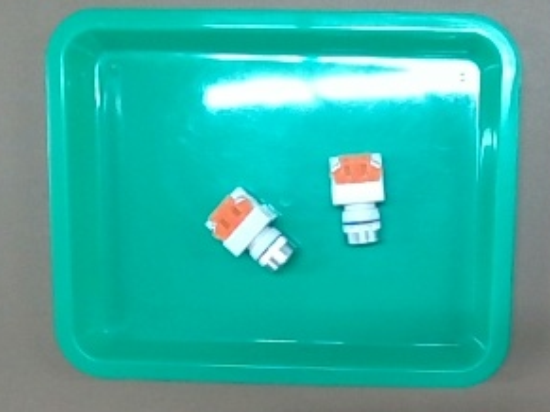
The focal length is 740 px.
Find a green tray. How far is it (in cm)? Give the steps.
Location: (140, 322)
Opposite edges: (50, 191), (515, 202)
Size in the image = √((515 - 50)² + (202 - 191)²) = 465 px
Real size ≈ 33.1 cm
Distance from the camera = focal length × real size / size in the image = 740 × 33.1 / 465 = 52.7 cm
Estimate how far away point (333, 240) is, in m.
0.551
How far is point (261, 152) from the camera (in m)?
0.544
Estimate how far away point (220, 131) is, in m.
0.543
